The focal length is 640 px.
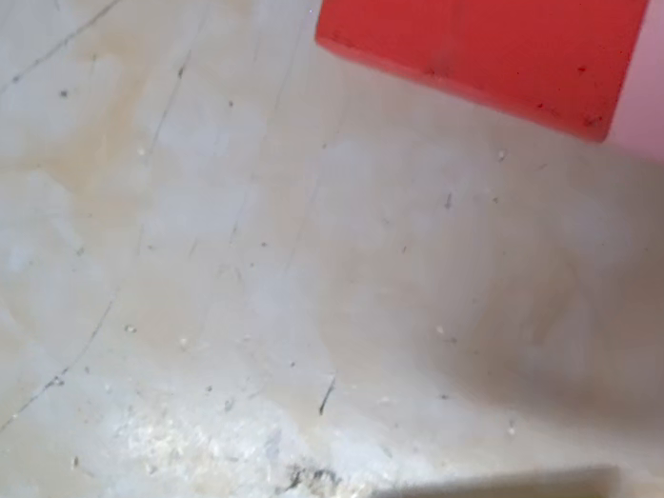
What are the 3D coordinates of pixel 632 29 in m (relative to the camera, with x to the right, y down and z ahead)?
(0.057, -0.039, 0.115)

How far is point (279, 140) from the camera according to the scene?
15.2 centimetres

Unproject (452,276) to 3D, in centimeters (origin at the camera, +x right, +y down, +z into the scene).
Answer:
(2.8, 0.6, 14.2)

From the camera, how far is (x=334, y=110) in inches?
5.82

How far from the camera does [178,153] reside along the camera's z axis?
0.16 metres

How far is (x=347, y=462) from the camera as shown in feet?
0.50

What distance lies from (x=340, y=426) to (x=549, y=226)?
65 mm

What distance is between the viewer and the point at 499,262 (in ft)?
0.46

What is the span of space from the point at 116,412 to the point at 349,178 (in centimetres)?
7.9

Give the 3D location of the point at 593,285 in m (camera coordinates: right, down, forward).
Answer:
(0.059, 0.007, 0.133)

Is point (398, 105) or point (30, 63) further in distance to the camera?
point (30, 63)

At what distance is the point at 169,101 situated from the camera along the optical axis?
15.9cm

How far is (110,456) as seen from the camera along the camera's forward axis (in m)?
0.17

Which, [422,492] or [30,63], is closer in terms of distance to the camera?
[422,492]

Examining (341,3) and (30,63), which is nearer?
(341,3)

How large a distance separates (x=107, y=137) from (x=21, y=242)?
32 mm

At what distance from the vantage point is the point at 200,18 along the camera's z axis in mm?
156

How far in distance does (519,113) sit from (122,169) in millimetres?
93

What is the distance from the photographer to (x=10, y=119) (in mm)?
171

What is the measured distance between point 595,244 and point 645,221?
0.01 meters

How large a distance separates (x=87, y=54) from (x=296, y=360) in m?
0.08
